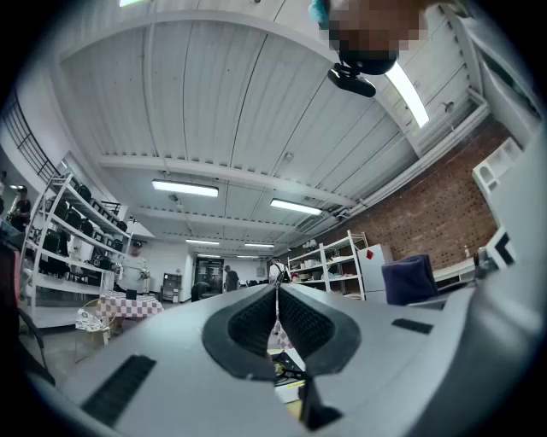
I want to know how far the point at (169,305) is from the camera. (Unit: m) Answer in JSON. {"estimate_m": 3.53}
Which of the point at (324,182) or the point at (159,228) is the shorter distance from the camera? Answer in JSON. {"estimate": "point at (324,182)"}
which of the point at (324,148) and the point at (361,265) does the camera see from farther away
Answer in JSON. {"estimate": "point at (361,265)"}
Tell me the distance from the camera to the point at (202,109). (Unit: m) Answer in JSON. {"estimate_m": 1.15}
